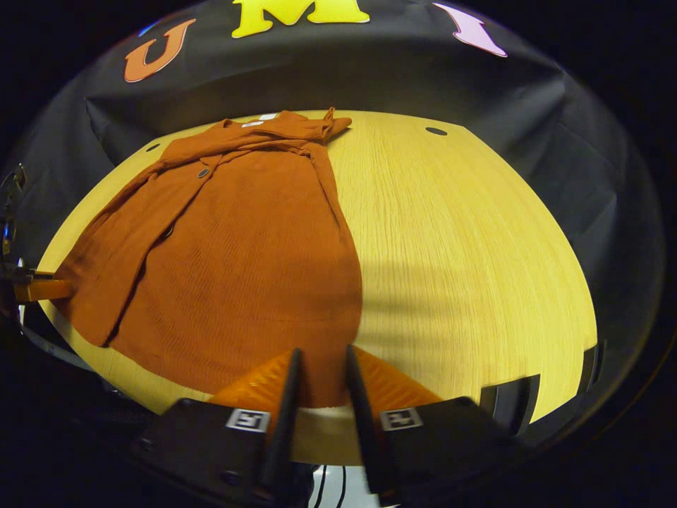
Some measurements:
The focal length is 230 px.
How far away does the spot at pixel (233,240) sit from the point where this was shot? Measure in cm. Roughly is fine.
20 centimetres.
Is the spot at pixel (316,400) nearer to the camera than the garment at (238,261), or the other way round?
The spot at pixel (316,400).
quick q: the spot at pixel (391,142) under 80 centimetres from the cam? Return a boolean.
True
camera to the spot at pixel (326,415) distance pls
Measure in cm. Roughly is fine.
11 centimetres.
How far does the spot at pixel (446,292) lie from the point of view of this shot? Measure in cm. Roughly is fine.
17 centimetres.
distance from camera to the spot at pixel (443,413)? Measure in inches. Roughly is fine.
2 inches.
